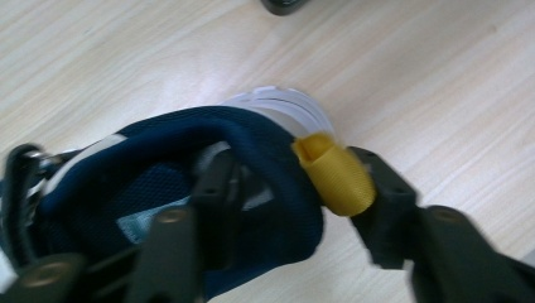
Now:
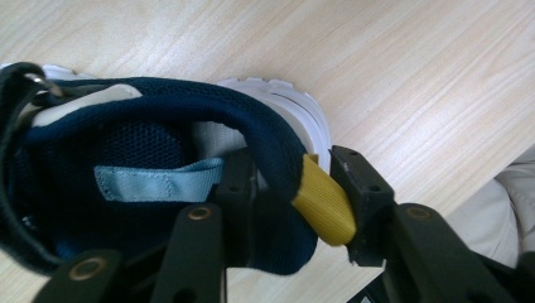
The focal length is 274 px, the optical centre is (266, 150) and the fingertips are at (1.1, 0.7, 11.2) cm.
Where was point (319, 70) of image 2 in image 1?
[355, 130]
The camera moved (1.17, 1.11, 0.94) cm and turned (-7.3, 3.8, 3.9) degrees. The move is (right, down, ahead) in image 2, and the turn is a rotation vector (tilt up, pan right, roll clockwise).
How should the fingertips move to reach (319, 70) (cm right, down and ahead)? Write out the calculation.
In image 1: (355, 130)
Lens distortion: small
Without the rotation = (355, 130) rotated by (7.3, -3.8, -3.9) degrees = (334, 90)
Parallax in y = 90 - 70 = 20 px
Pixels from centre = 90 - 150 = -60 px
Depth = (focal length * move down - pixels from centre * move ahead) / parallax = (274 * 1.11 - (-60) * 0.94) / 20 = (304.14 - (-56.4)) / 20 = 360.54 / 20 = 18.0 cm
Right of the camera = (x - centre x) * depth / focal length = (319 - 266) * 18.0 / 274 = 3.5 cm
Down from the camera = (y - centre y) * depth / focal length = (70 - 150) * 18.0 / 274 = -5.3 cm
From the fingertips = (right, down, depth) - fingertips = (3.5, -5.3, 18.0) - (1.1, 0.7, 11.2) = (2.4, -6.0, 6.8) cm
Between the fingers? no
